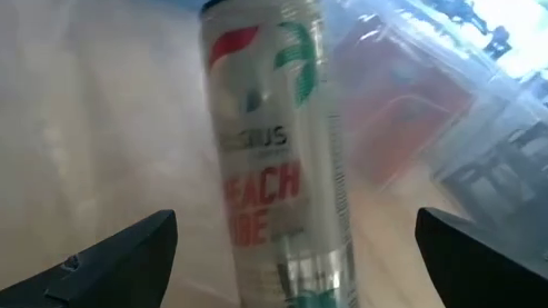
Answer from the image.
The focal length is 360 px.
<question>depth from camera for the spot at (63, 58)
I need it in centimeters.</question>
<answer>25.8 centimeters</answer>
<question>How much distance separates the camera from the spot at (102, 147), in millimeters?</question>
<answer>221 millimeters</answer>
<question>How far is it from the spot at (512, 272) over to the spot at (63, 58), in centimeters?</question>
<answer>28.7 centimeters</answer>
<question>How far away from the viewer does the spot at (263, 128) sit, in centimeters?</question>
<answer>13.7 centimeters</answer>
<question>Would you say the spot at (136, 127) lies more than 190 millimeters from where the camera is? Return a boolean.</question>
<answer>true</answer>
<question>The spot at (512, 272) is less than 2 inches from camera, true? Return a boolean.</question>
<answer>false</answer>
